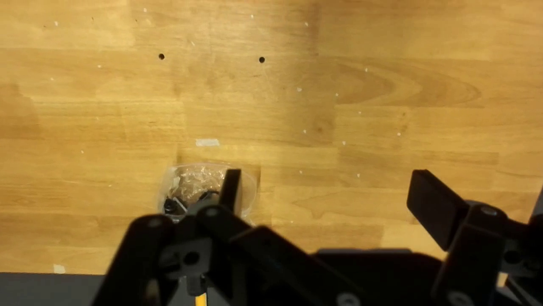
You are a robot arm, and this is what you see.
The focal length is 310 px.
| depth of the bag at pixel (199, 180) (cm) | 56.8 |
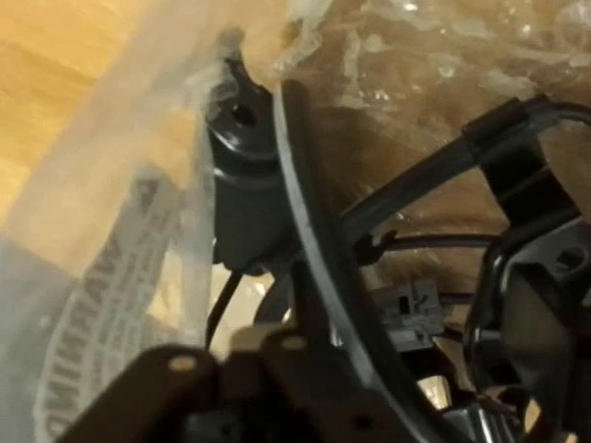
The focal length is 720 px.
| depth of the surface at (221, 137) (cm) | 19.4 |
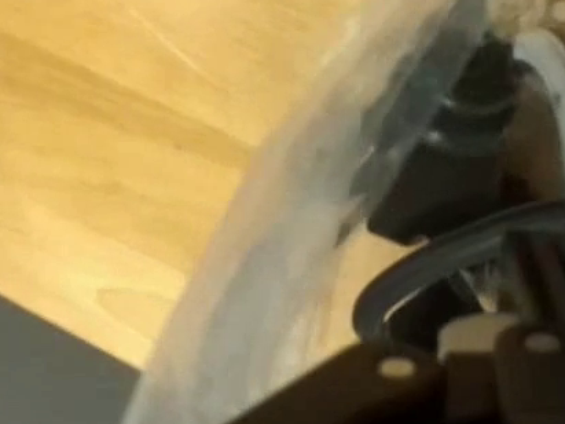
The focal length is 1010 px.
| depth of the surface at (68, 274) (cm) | 41.6 |
